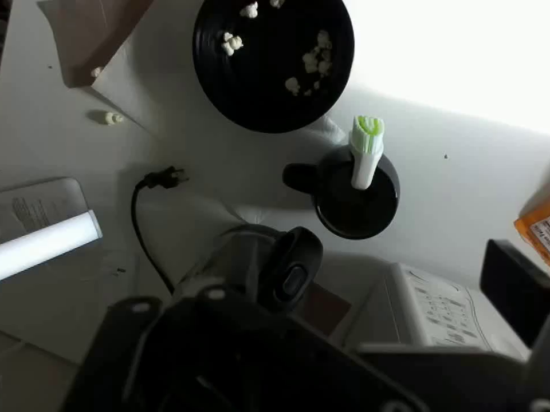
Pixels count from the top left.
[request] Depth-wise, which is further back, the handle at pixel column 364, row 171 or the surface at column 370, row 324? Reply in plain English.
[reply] Between the handle at pixel column 364, row 171 and the surface at column 370, row 324, the one lying at greater depth is the surface at column 370, row 324.
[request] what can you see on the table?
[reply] there's a dark plate, a mug, a power plug with a cord, a white boxy item, an orange packet and some brown paper, among other things.
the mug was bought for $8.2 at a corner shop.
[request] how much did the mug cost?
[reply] the mug cost $8.2.
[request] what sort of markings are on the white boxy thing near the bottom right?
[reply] it has rows of small dark printed text or symbols on its pale surface.
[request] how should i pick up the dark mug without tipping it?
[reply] grab it by its handle and keep it upright so the thing standing inside doesn't fall out.
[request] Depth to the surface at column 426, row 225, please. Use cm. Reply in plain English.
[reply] The camera is separated from the surface at column 426, row 225 by 55.1 cm.
